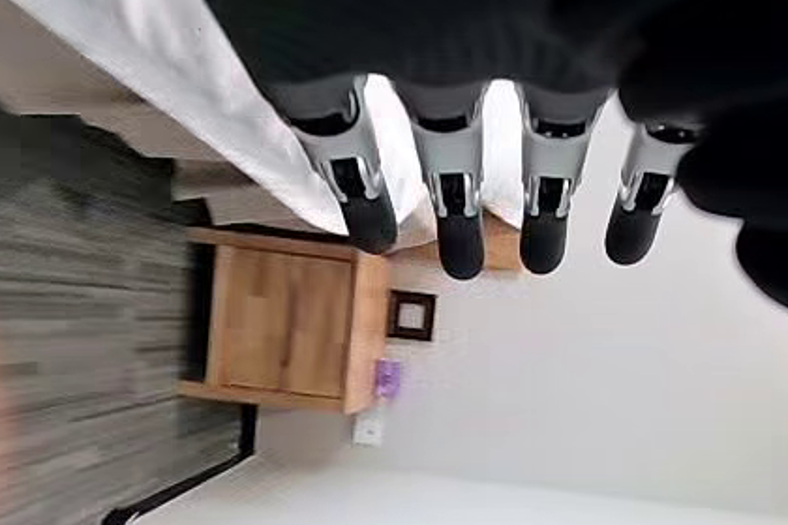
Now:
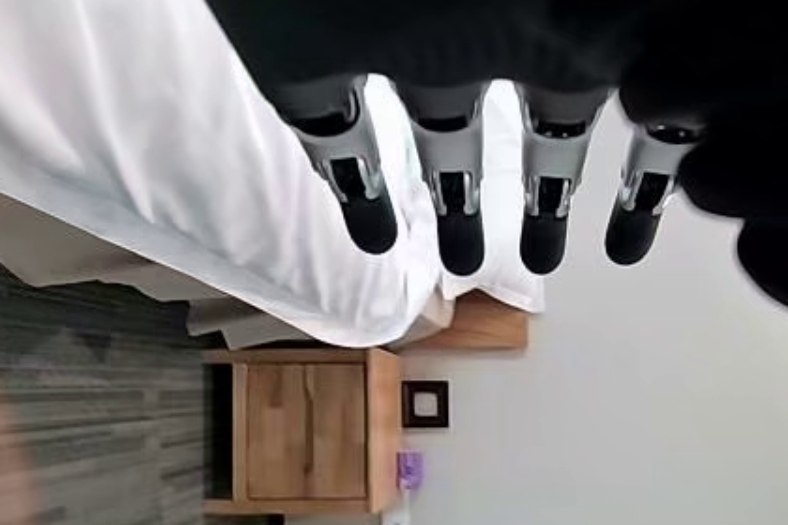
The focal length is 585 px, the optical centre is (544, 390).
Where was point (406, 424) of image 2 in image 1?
[389, 333]
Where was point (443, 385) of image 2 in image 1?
[431, 299]
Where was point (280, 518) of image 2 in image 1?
[253, 408]
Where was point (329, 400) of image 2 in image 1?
[313, 296]
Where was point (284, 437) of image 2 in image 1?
[264, 327]
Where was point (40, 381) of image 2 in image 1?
[15, 229]
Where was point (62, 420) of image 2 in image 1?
[36, 274]
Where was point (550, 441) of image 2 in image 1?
[531, 369]
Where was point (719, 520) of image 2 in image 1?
[685, 465]
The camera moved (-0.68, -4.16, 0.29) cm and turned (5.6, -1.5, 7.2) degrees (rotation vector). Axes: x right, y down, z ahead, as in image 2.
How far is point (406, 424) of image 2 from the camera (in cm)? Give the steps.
Match in image 1: (389, 333)
Lens distortion: small
With the camera's turn undone = (389, 333) rotated by (-5.6, 1.5, -7.2) degrees = (403, 409)
Disparity in y = 409 − 424 = -15 px
Pixels from centre = 409 − 390 = 19 px
Depth = (focal length × move down − pixels from centre × move ahead) ÷ disparity = (585 × (-4.16) − 19 × 0.29) ÷ (-15) = (-2433.6 − 5.51) ÷ (-15) = -2439.11 ÷ (-15) = 162.6 cm
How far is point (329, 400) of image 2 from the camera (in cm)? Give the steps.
Match in image 1: (313, 296)
Lens distortion: small
With the camera's turn undone = (313, 296) rotated by (-5.6, 1.5, -7.2) degrees = (326, 382)
Disparity in y = 382 − 400 = -18 px
Pixels from centre = 382 − 390 = -8 px
Depth = (focal length × move down − pixels from centre × move ahead) ÷ disparity = (585 × (-4.16) − (-8) × 0.29) ÷ (-18) = (-2433.6 − (-2.32)) ÷ (-18) = -2431.28 ÷ (-18) = 135.1 cm
